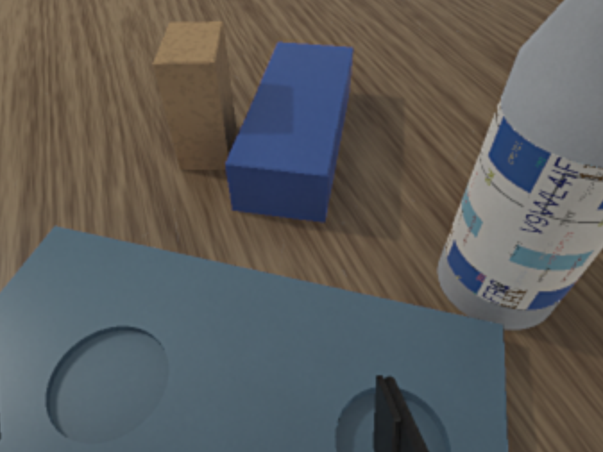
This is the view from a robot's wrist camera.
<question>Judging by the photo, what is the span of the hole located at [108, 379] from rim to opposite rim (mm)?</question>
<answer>43</answer>
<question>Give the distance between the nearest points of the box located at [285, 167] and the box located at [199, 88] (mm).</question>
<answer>9</answer>
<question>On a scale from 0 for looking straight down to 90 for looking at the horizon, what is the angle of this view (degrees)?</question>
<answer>42</answer>
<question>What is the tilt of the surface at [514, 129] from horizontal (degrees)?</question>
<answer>89</answer>
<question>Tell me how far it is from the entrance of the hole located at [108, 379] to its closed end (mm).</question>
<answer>3</answer>
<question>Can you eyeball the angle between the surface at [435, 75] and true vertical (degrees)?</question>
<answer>90</answer>
